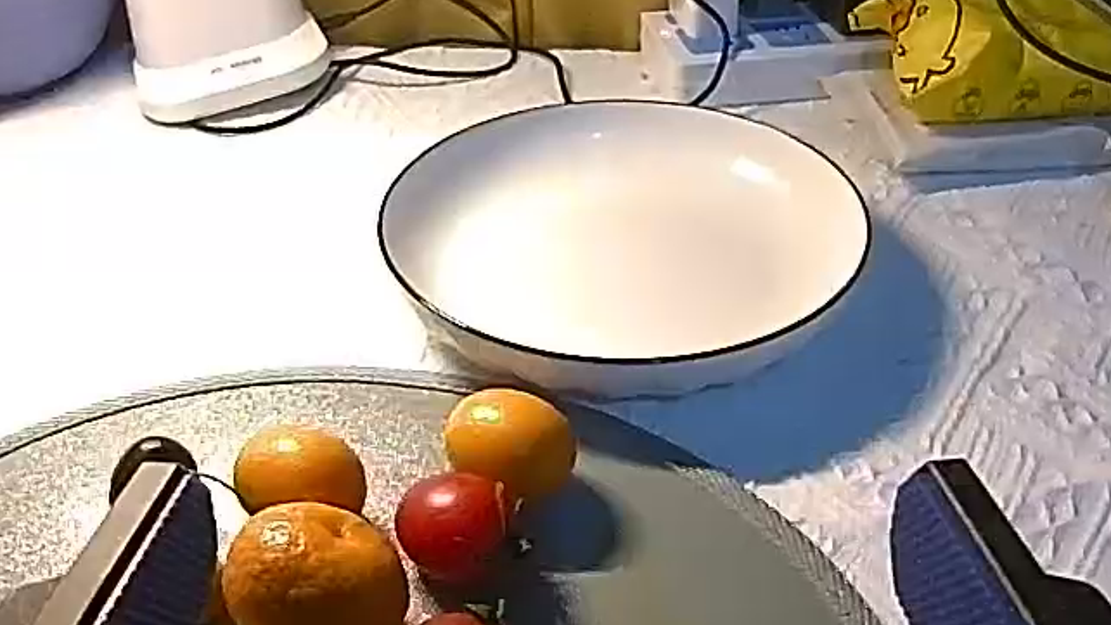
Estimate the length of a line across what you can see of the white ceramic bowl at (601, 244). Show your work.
Actual span ≈ 17.4 cm
Edge pixels: (385, 257), (871, 239)
Span in the image = √((871 - 385)² + (257 - 239)²) = 486 px
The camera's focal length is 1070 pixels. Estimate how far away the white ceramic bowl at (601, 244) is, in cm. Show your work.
Depth = focal length · actual span / span in the image = 1070 · 17.4 / 486 = 38.3 cm
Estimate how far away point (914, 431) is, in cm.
32.1
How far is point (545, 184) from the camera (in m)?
0.444
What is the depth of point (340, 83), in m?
0.558
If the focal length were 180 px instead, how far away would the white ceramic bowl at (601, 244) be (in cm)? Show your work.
Depth = focal length · actual span / span in the image = 180 · 17.4 / 486 = 6.4 cm
